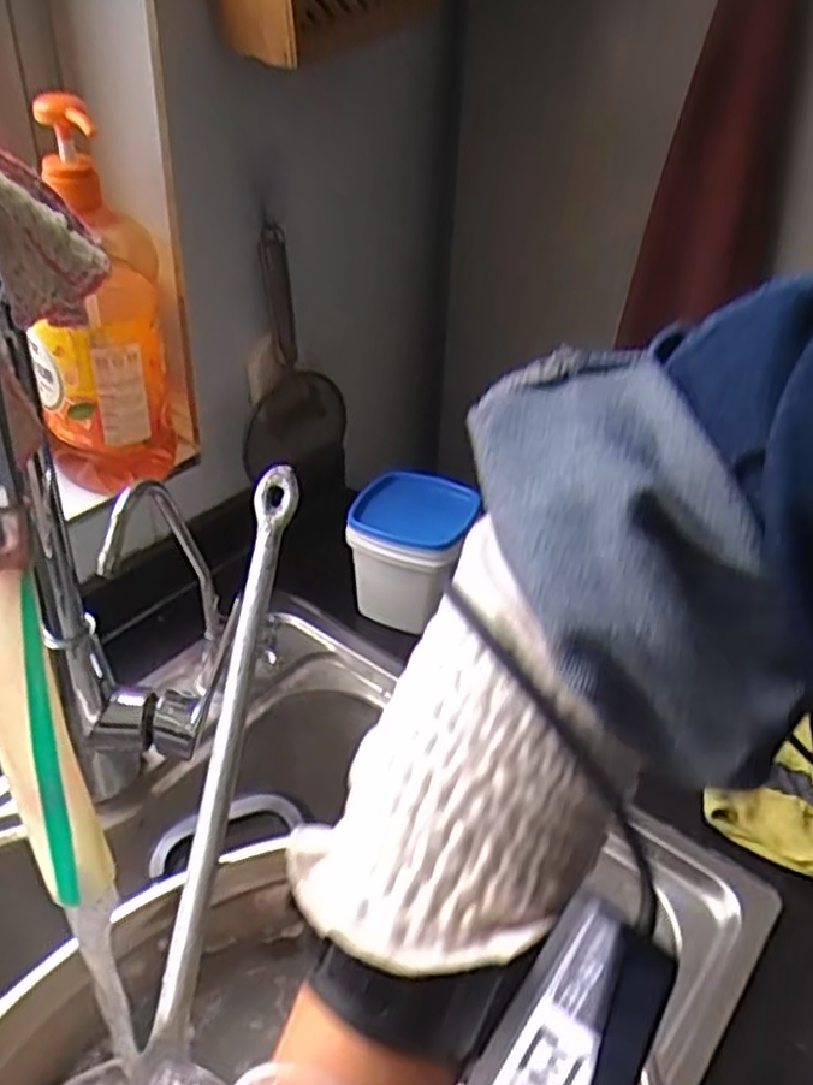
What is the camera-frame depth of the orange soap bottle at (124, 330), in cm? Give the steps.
Opposite edges: (71, 93), (112, 495)
Real span across the view: about 28.4 cm
Span in pixels = sqrt((112 - 71)^2 + (495 - 93)^2) = 404 px
Focal length: about 870 px
Distance from the camera = focal length * real span / span in pixels = 870 * 28.4 / 404 = 61.2 cm
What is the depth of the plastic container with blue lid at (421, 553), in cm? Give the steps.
Opposite edges: (435, 475), (369, 620)
Real span across the view: about 13.1 cm
Span in pixels = sqrt((435 - 369)^2 + (620 - 475)^2) = 159 px
Distance from the camera = focal length * real span / span in pixels = 870 * 13.1 / 159 = 71.7 cm
